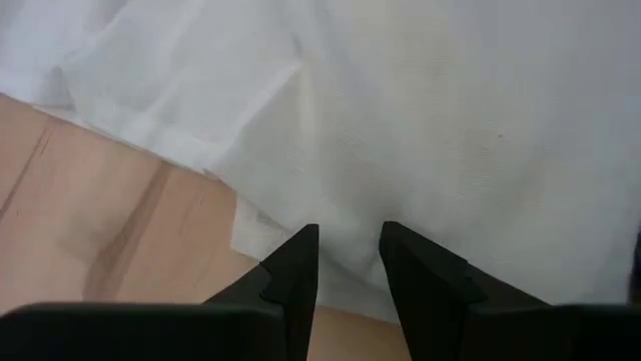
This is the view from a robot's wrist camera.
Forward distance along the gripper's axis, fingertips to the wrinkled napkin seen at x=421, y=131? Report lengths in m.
About 0.019 meters.
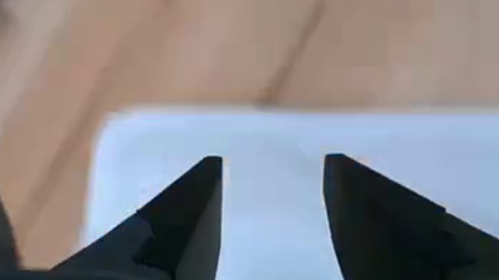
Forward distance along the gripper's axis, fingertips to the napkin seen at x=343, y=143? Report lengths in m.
About 0.097 meters.
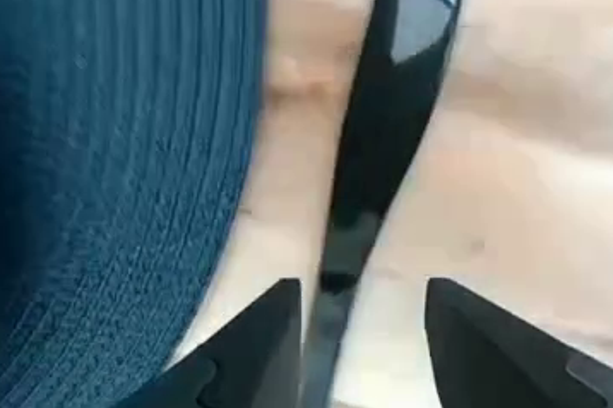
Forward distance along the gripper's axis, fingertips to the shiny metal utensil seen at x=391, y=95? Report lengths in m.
About 0.038 meters.
